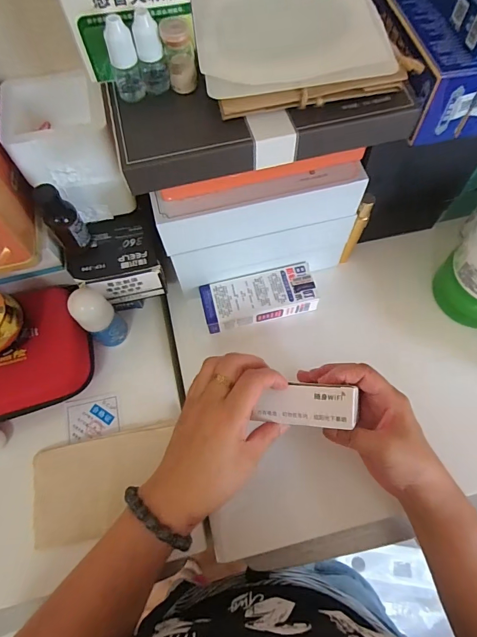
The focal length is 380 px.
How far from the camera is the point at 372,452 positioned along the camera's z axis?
1.054 feet

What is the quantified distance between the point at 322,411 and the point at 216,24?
321 mm

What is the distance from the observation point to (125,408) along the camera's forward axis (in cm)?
42.7

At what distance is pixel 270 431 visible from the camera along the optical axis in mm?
326

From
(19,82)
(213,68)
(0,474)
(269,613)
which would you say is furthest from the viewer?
(0,474)

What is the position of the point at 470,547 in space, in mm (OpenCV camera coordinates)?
(192, 190, 303)

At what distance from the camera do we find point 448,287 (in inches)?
17.53

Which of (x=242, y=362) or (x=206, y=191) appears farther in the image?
(x=206, y=191)

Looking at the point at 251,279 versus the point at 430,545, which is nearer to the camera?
the point at 430,545

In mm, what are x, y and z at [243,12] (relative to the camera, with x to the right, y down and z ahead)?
(4, -243, 312)

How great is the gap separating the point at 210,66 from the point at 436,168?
272 mm

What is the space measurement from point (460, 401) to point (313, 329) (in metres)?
0.190

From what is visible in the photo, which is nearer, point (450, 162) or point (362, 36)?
point (362, 36)

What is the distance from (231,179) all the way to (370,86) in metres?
0.132

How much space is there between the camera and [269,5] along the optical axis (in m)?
0.313

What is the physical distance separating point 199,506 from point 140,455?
131 mm

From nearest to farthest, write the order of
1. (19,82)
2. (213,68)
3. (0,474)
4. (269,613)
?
(213,68)
(269,613)
(19,82)
(0,474)

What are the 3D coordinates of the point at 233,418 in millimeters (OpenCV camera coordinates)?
(-4, 76, 285)

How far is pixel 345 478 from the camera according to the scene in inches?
16.44

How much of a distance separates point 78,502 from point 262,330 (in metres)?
0.272

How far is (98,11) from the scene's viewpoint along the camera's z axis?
0.267m

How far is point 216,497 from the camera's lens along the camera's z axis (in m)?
0.287

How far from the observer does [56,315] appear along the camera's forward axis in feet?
1.350
